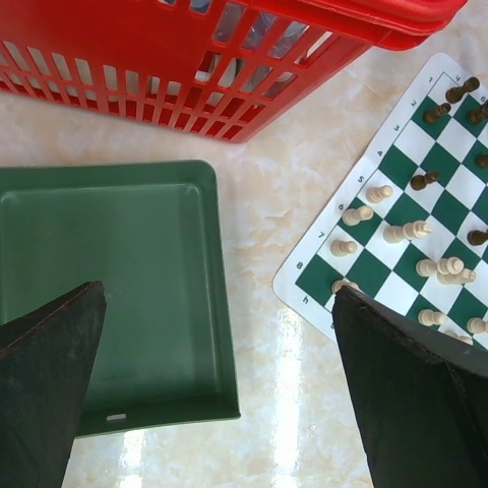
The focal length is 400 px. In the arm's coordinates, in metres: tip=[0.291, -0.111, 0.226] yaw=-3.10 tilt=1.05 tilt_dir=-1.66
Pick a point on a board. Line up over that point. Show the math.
Board: at (465, 202)
Where the gripper would land: (169, 304)
Offset right in the image ≈ 0.313 m
Offset up in the image ≈ 0.106 m
Image right, in the arm's axes = (cos(yaw), sin(yaw)) = (cos(-3.10), sin(-3.10)) = (-0.999, -0.042)
Image up, in the arm's axes = (-sin(yaw), cos(yaw)) = (0.042, -0.999)
Move = offset right × image right + offset up × image up = 0.313 × (-0.999, -0.042) + 0.106 × (0.042, -0.999) = (-0.308, -0.119) m
New position = tip + move = (0.291, -0.111) + (-0.308, -0.119) = (-0.017, -0.230) m
Distance to move = √((-0.308)² + (-0.119)²) = 0.330 m
Already lined up (within 0.02 m)? 0.330 ≥ 0.02, so no
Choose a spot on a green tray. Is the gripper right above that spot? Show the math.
Green tray: at (134, 228)
Where the gripper would land: (169, 304)
Offset right in the image ≈ -0.032 m
Offset up in the image ≈ 0.067 m
Image right, in the arm's axes = (cos(yaw), sin(yaw)) = (cos(-3.10), sin(-3.10)) = (-0.999, -0.042)
Image up, in the arm's axes = (-sin(yaw), cos(yaw)) = (0.042, -0.999)
Move = offset right × image right + offset up × image up = -0.032 × (-0.999, -0.042) + 0.067 × (0.042, -0.999) = (0.035, -0.066) m
New position = tip + move = (0.291, -0.111) + (0.035, -0.066) = (0.326, -0.177) m
Distance to move = √(0.035² + (-0.066)²) = 0.075 m
Lined up (within 0.02 m)? 0.075 ≥ 0.02, so no
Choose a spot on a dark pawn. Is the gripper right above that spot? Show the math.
Dark pawn: at (419, 182)
Where the gripper would land: (169, 304)
Offset right in the image ≈ 0.253 m
Offset up in the image ≈ 0.124 m
Image right, in the arm's axes = (cos(yaw), sin(yaw)) = (cos(-3.10), sin(-3.10)) = (-0.999, -0.042)
Image up, in the arm's axes = (-sin(yaw), cos(yaw)) = (0.042, -0.999)
Move = offset right × image right + offset up × image up = 0.253 × (-0.999, -0.042) + 0.124 × (0.042, -0.999) = (-0.248, -0.135) m
New position = tip + move = (0.291, -0.111) + (-0.248, -0.135) = (0.043, -0.246) m
Distance to move = √((-0.248)² + (-0.135)²) = 0.282 m
Lined up (within 0.02 m)? 0.282 ≥ 0.02, so no
